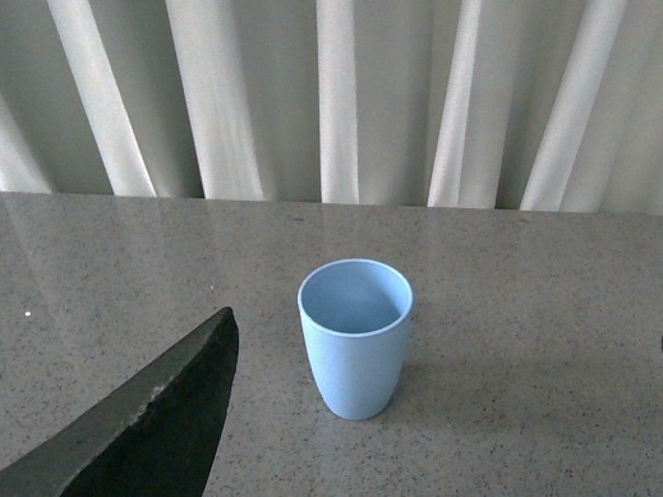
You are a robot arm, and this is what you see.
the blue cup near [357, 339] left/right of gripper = left
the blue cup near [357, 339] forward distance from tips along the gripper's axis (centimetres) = 16
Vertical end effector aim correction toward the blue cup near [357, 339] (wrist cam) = down
